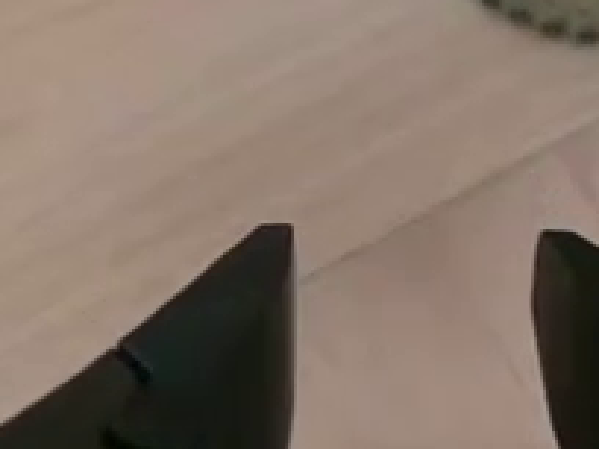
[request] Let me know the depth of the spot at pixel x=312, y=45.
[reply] 6.6 inches
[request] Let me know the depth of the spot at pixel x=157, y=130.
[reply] 6.7 inches
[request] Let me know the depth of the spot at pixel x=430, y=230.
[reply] 12.4 inches
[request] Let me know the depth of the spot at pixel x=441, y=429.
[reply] 12.6 inches
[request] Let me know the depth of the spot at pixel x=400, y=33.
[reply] 6.5 inches
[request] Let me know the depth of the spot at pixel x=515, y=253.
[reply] 12.3 inches
